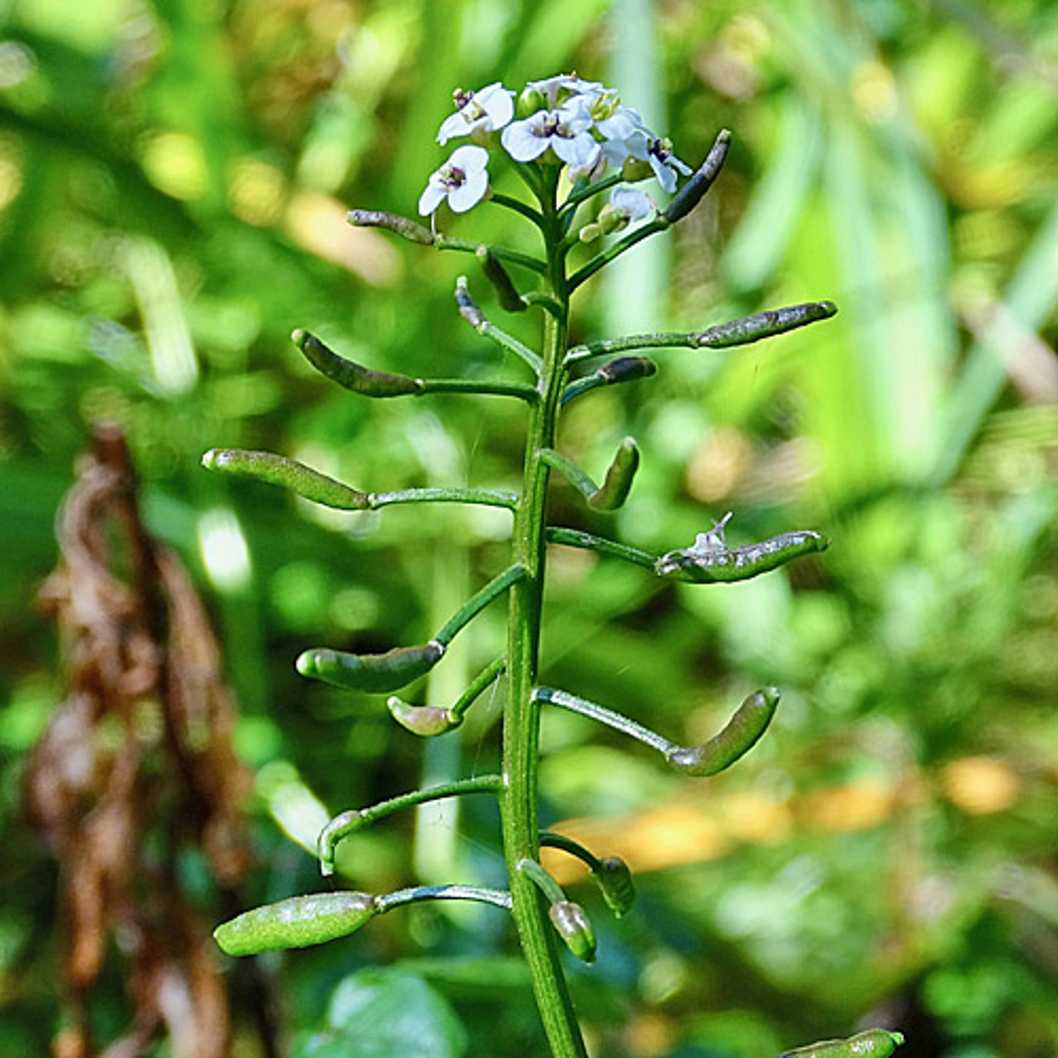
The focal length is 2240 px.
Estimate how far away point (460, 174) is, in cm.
17.8
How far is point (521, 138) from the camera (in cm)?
17.1
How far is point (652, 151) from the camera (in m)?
0.179
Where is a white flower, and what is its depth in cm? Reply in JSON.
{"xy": [553, 136], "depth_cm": 17.1}
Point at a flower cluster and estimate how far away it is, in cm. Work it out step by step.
Pixel: (553, 138)
Endpoints: (439, 138), (688, 168)
Span in the image = √((688 - 439)² + (168 - 138)²) = 251 px
Real span ≈ 2.0 cm
Depth = focal length × real span / span in the image = 2240 × 2.0 / 251 = 17.8 cm
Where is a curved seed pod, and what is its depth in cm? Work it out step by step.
Pixel: (739, 559)
Endpoints: (657, 572), (828, 542)
Span in the image = √((828 - 657)² + (572 - 542)²) = 174 px
Real span ≈ 1.3 cm
Depth = focal length × real span / span in the image = 2240 × 1.3 / 174 = 16.7 cm
